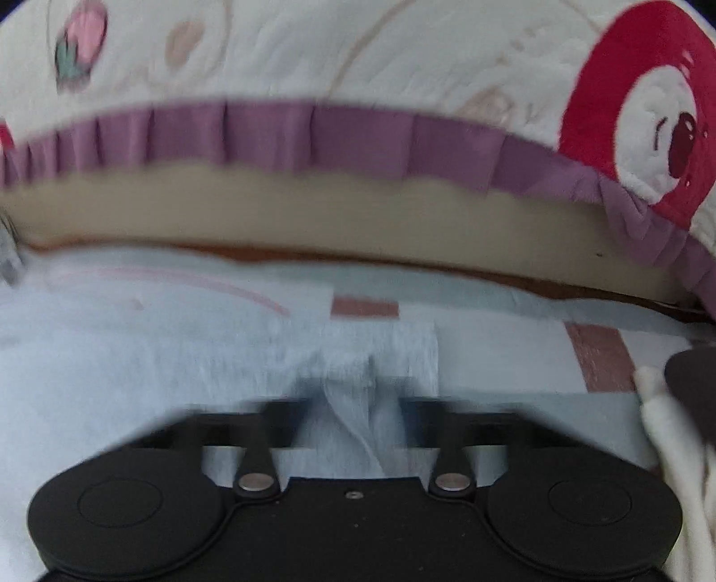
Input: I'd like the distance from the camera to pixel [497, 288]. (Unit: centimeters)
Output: Approx. 24.3 centimeters.
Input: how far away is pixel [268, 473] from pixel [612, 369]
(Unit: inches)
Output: Approx. 9.8 inches.
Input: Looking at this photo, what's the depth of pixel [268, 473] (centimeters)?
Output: Approx. 5.8 centimeters.
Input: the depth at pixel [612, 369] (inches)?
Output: Approx. 7.5 inches.
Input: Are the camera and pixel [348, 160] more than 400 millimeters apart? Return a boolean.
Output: False
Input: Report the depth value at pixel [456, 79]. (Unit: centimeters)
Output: Approx. 14.7 centimeters.
